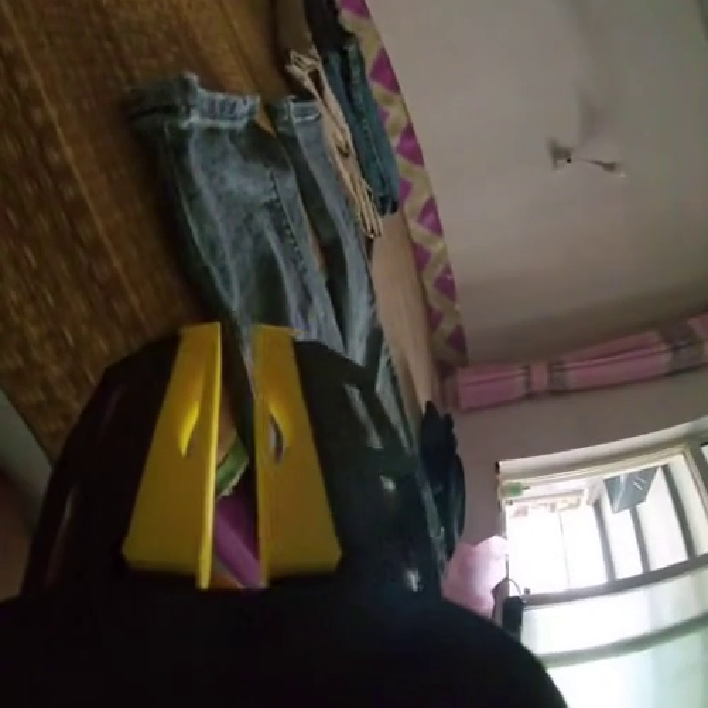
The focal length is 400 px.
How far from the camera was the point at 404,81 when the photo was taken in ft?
5.90

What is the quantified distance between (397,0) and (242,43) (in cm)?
190.6

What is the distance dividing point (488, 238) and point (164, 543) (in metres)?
2.43

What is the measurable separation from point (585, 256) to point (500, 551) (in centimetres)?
170.3

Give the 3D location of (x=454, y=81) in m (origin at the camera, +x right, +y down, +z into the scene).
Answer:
(0.592, -1.355, 1.775)

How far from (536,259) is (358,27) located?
1.60m

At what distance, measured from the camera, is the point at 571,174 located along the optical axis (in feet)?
6.44

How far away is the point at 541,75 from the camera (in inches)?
66.55

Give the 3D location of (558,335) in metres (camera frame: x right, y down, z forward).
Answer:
(1.351, -0.099, 2.517)

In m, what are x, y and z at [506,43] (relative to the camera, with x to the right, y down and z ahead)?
(0.877, -1.503, 1.623)

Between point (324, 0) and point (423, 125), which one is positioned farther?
point (423, 125)

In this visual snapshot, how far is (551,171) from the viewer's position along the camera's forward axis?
197.4 cm

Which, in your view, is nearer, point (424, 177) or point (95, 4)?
point (95, 4)

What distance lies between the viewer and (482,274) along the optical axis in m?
2.37

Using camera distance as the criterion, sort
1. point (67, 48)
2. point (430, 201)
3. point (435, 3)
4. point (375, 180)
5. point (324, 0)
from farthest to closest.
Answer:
point (430, 201) → point (435, 3) → point (375, 180) → point (324, 0) → point (67, 48)

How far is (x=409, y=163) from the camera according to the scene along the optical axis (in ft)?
6.72

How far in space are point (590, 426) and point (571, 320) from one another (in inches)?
26.59

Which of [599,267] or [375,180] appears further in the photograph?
[599,267]

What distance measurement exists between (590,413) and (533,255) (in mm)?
961

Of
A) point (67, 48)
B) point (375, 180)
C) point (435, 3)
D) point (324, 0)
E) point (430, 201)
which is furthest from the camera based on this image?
point (430, 201)

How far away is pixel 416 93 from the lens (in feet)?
6.02

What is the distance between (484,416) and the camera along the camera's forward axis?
2.40m

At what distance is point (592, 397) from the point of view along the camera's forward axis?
2254 millimetres
